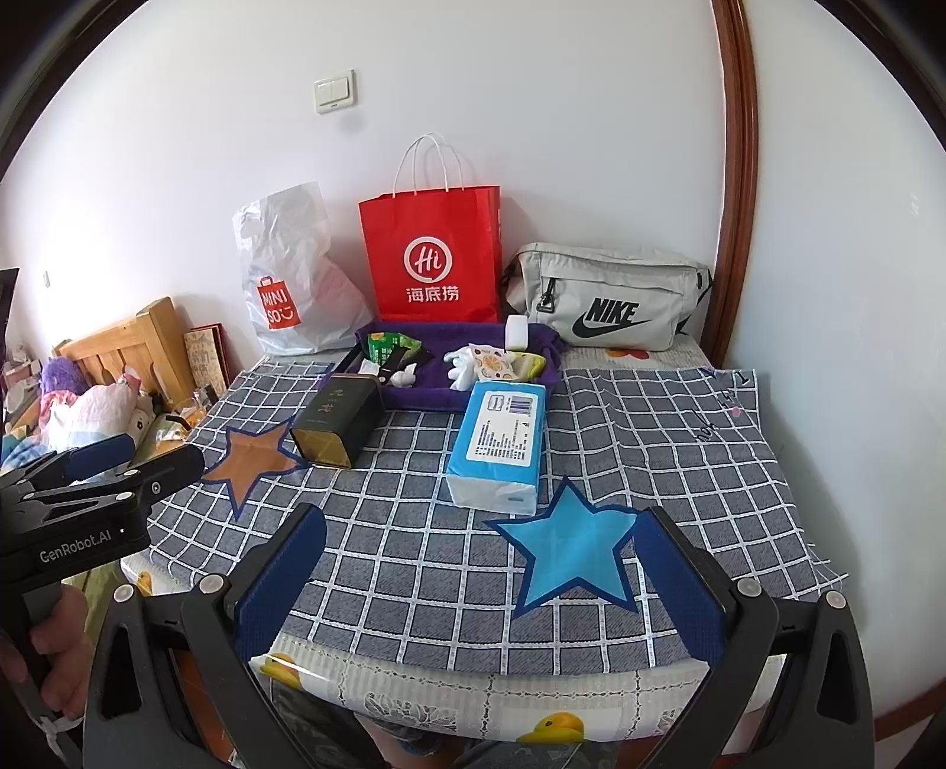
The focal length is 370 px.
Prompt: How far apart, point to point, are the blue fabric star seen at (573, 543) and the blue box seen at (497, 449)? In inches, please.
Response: 4.8 inches

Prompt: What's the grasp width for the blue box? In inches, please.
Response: 3.5 inches

